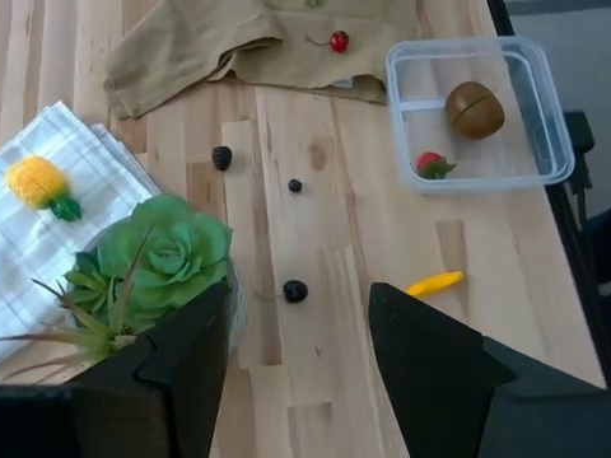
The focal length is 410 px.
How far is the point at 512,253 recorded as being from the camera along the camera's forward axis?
46.5 centimetres

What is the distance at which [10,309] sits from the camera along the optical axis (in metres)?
0.382

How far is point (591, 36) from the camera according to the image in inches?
65.22

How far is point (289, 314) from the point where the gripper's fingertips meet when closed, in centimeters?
32.5

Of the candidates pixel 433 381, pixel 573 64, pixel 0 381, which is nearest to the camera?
pixel 433 381

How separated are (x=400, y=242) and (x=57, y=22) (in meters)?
0.516

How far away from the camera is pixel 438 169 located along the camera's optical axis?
1.496 feet

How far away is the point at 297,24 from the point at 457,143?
25.0 centimetres

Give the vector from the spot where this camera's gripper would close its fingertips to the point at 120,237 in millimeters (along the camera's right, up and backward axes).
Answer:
(-132, 14, -171)

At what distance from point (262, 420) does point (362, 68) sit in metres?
0.406

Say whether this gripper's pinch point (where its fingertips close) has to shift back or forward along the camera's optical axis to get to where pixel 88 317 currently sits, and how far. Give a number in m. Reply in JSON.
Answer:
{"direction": "forward", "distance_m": 0.127}

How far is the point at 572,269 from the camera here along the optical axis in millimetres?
465

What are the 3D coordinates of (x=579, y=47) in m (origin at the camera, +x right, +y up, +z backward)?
(1.026, 0.682, -1.638)

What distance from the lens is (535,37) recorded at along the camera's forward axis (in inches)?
64.60

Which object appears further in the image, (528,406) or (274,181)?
(274,181)

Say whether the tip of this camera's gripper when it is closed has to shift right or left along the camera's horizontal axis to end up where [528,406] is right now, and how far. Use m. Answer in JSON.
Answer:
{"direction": "right", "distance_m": 0.028}

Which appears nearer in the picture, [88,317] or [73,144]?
[88,317]

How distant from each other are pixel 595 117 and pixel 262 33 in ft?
4.964

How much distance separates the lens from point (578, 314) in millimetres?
451

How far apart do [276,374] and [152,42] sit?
0.419 m

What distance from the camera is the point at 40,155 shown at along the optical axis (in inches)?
17.17

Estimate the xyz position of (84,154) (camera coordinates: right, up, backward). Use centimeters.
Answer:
(-24.6, 8.3, -43.8)

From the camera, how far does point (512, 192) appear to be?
48.6 cm

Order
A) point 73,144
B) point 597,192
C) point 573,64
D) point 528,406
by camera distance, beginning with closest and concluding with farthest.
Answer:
1. point 528,406
2. point 73,144
3. point 597,192
4. point 573,64

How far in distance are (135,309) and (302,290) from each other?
0.630 feet

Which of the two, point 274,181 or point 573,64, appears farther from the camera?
point 573,64

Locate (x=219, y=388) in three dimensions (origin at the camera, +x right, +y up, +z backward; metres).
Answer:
(-0.019, -0.036, -0.091)
